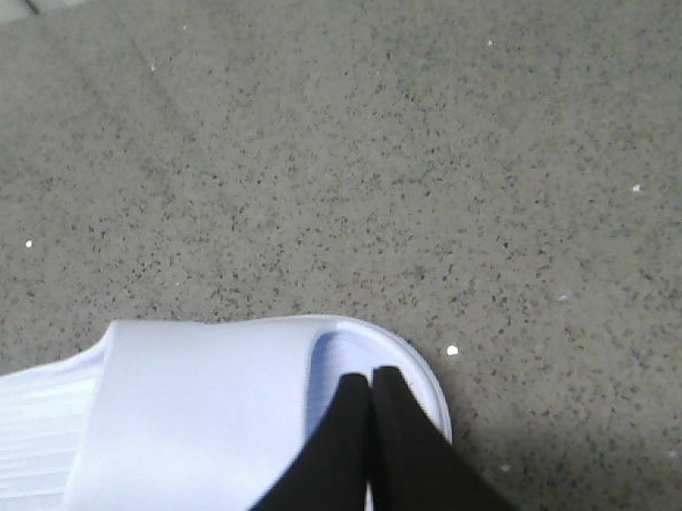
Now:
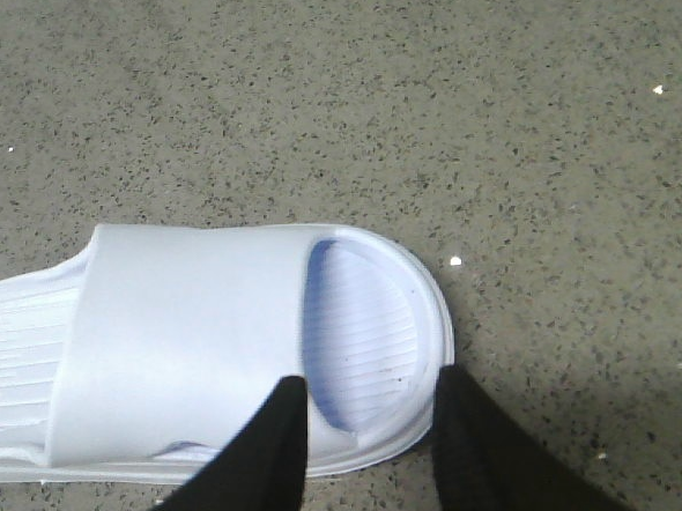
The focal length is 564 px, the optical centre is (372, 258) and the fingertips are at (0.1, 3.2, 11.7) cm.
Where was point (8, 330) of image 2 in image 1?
[20, 420]
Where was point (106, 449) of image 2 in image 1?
out of view
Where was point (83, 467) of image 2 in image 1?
out of view
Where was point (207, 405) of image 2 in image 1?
[213, 499]
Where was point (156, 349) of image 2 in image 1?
[166, 443]
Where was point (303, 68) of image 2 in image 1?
[307, 168]
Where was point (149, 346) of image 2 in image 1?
[159, 440]
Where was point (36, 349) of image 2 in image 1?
[49, 440]
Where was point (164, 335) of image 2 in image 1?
[173, 430]
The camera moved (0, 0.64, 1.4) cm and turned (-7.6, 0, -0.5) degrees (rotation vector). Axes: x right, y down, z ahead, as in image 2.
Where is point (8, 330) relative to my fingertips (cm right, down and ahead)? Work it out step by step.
Match in image 1: (20, 420)
Lens distortion: small
Without the rotation = (20, 420) rotated by (7.6, 0, 0.5) degrees = (29, 339)
Disparity in x = 29 - 8 = 21 px
Pixels from centre = 29 - 372 = -343 px
Depth = (focal length * move right - pixels from centre * move ahead) / disparity = (564 * 0 - (-343) * 1.4) / 21 = (0 - (-480.2)) / 21 = 480.2 / 21 = 22.9 cm
Right of the camera ~ -14.6 cm
Down from the camera ~ 2.9 cm
Offset = (right, down, depth) - fingertips = (-14.6, 2.9, 22.9) - (0.1, 3.2, 11.7) = (-14.7, -0.3, 11.2) cm
Between the fingers? no
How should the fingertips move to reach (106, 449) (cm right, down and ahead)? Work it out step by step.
Match in image 1: out of view, so can't triangulate
Depth by eye ~ 18.0 cm
Right of the camera = (x - centre x) * depth / focal length = (106 - 372) * 18.0 / 564 = -8.5 cm
Down from the camera = (y - centre y) * depth / focal length = (449 - 258) * 18.0 / 564 = 6.1 cm
Offset = (right, down, depth) - fingertips = (-8.5, 6.1, 18.0) - (0.1, 3.2, 11.7) = (-8.6, 2.9, 6.3) cm
Between the fingers? no
